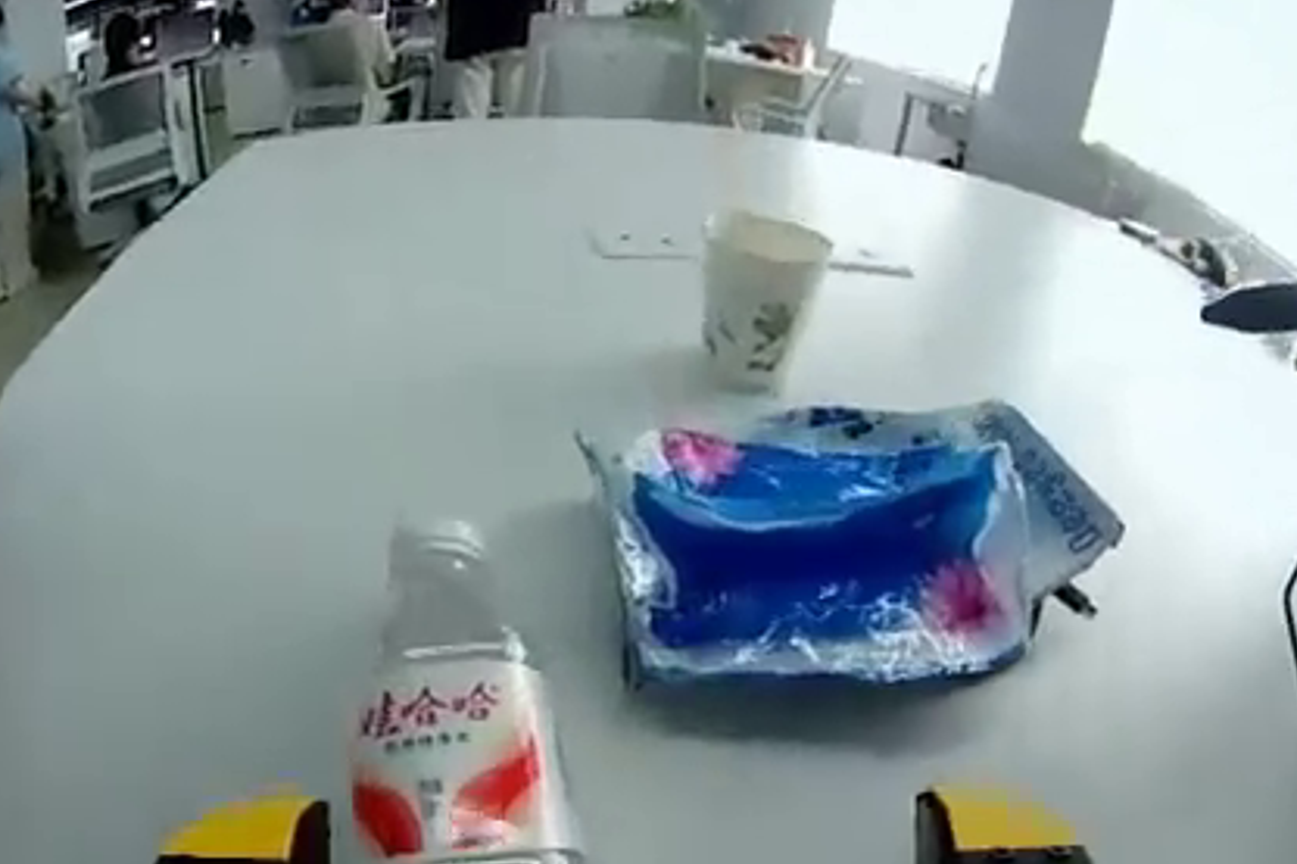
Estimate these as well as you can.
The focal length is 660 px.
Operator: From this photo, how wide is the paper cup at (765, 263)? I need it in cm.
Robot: 5
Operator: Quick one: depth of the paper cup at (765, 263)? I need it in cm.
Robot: 29
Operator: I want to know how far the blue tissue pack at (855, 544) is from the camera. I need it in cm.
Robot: 21
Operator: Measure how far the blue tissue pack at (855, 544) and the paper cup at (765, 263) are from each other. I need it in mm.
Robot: 154
